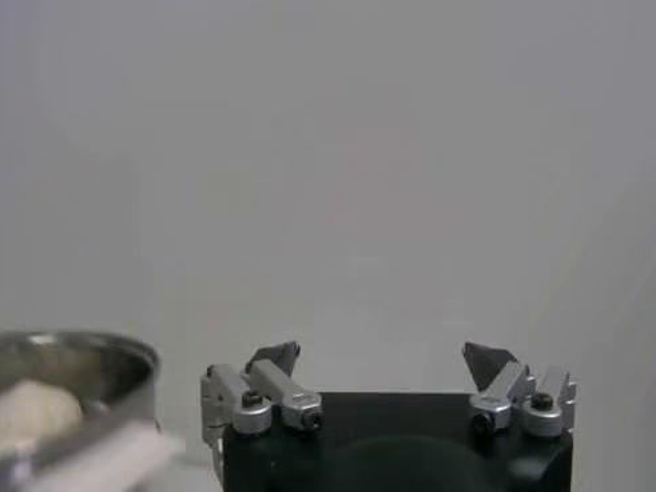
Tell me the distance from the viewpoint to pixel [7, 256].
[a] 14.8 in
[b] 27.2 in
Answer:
[b] 27.2 in
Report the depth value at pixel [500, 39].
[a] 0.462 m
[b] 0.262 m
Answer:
[a] 0.462 m
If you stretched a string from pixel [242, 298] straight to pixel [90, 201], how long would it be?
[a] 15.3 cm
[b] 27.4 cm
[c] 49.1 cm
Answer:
[b] 27.4 cm
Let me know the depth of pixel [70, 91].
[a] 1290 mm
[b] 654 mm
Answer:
[b] 654 mm
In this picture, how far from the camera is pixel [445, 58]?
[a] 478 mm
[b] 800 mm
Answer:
[a] 478 mm
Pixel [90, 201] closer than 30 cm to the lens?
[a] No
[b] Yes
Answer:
[a] No
